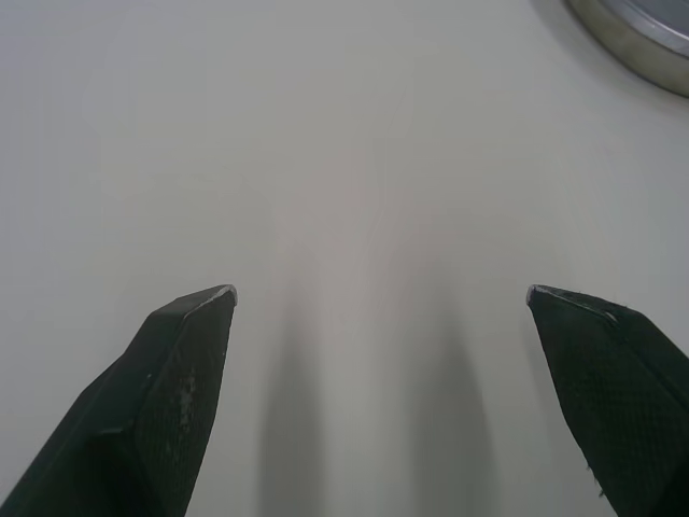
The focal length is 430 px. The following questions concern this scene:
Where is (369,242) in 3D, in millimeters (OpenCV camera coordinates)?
(8, -6, 148)

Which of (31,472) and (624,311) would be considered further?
(624,311)

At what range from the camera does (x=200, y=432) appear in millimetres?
75

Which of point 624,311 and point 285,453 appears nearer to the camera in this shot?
point 624,311

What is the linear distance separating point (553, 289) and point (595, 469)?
0.037m

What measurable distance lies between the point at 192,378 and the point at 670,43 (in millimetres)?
187

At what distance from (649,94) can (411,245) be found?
0.116m

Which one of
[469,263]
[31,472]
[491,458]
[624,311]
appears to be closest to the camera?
[31,472]

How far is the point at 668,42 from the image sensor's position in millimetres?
149

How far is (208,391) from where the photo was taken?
8.0 centimetres

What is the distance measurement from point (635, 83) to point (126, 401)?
8.02 inches

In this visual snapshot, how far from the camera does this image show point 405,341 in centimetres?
13.3

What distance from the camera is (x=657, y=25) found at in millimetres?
151

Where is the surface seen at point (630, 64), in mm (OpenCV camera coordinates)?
(111, -77, 166)

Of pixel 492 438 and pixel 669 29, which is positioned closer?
pixel 492 438

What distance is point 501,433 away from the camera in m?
0.119

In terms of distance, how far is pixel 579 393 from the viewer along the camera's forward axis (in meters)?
0.079

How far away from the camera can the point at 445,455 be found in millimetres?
119

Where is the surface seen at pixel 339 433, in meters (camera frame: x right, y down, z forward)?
(-0.003, 0.051, 0.124)

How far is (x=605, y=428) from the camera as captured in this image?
0.071m

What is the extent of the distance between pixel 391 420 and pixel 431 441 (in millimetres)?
12

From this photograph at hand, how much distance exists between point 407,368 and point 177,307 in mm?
76

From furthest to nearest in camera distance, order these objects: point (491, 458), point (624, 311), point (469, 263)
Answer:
1. point (469, 263)
2. point (491, 458)
3. point (624, 311)
